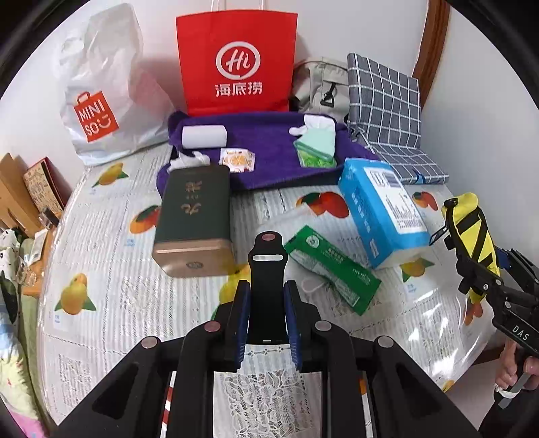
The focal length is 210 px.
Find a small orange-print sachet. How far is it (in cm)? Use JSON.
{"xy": [236, 159], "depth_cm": 33.0}
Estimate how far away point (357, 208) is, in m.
0.270
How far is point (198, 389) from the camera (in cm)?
4.4
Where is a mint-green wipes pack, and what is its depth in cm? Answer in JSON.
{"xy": [315, 145], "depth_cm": 32.6}
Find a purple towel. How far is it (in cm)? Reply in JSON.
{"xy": [262, 148], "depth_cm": 36.5}
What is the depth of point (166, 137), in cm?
36.2
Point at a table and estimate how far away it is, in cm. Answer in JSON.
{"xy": [101, 303], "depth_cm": 18.9}
